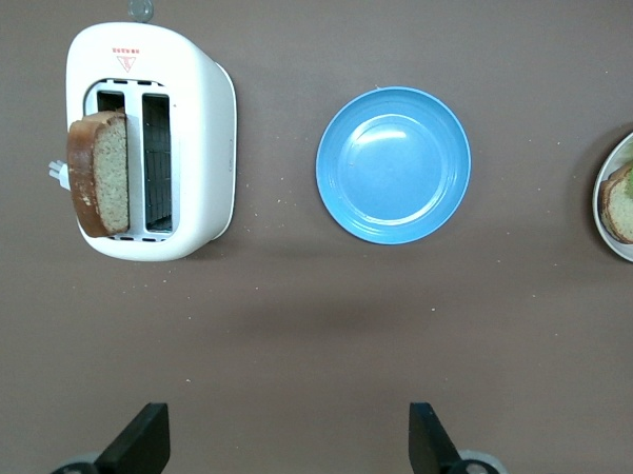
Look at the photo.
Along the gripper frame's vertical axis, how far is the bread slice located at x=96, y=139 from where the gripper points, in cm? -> 14.2 cm up
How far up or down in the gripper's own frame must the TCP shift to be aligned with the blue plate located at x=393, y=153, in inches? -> 6.5 in up
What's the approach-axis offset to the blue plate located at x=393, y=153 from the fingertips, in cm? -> 38.5 cm
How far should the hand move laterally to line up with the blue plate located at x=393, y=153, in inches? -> 4.3 in to the right
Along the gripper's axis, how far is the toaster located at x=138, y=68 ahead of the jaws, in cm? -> 21.9 cm
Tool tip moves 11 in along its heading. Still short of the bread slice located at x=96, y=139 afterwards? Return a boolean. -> False
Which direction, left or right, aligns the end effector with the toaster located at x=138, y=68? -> Left
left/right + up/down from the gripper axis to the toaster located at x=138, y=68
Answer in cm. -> 15.0 cm to the left / 21.3 cm up
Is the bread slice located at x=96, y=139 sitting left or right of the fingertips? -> Left
